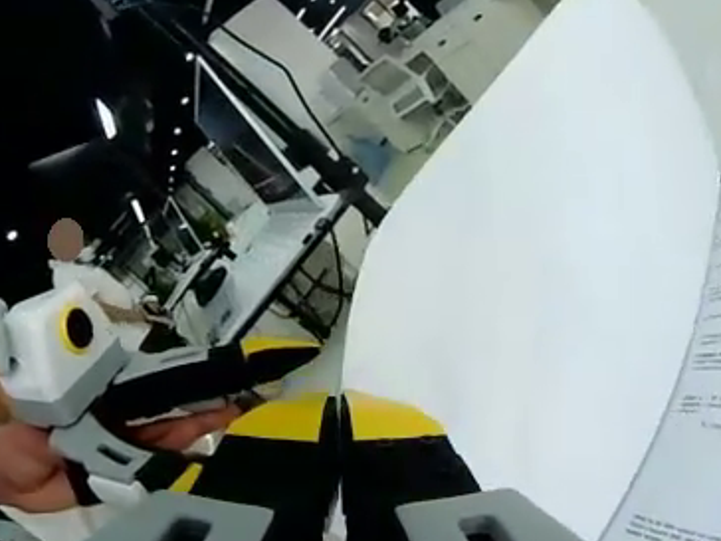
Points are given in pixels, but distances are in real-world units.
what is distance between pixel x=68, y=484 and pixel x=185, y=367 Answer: 11.9 cm.
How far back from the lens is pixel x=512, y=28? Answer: 208.8 cm.
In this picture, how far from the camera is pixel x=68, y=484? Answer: 19.4 cm.
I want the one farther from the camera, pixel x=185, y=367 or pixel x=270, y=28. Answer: Pixel x=270, y=28.
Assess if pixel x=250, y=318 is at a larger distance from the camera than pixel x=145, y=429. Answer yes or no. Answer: Yes.
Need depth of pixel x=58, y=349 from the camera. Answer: 17.5 cm.
